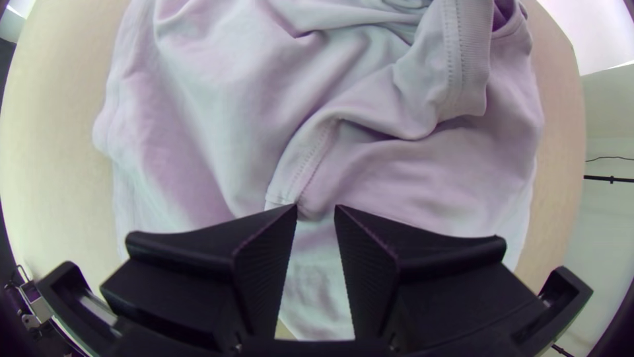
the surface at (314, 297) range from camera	11.2 cm
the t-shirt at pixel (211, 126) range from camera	10.7 cm
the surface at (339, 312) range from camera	11.1 cm
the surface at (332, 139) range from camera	11.1 cm
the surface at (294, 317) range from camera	11.4 cm
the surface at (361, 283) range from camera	6.7 cm
